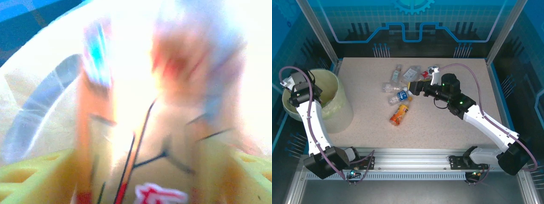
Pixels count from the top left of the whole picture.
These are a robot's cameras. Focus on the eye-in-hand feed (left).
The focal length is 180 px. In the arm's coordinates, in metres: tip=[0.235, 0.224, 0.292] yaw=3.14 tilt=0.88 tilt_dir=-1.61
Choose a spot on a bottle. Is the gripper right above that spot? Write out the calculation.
Bottle: pixel (155, 102)
Spot straight below the gripper: (146, 160)
Gap right in the picture ≈ 0.007 m
Gap up in the picture ≈ 0.039 m
Picture right, in the arm's axes = (cos(yaw), sin(yaw)) = (cos(3.14), sin(3.14)) = (-1.000, 0.002)
Picture up, in the arm's axes = (-sin(yaw), cos(yaw)) = (-0.002, -1.000)
Move = gap right × picture right + gap up × picture up = 0.007 × (-1.000, 0.002) + 0.039 × (-0.002, -1.000) = (-0.007, -0.039) m
Goal = tip + move = (0.235, 0.224) + (-0.007, -0.039) = (0.228, 0.185) m
Distance to move = √((-0.007)² + (-0.039)²) = 0.040 m
Lined up (within 0.02 m)? 0.040 ≥ 0.02, so no
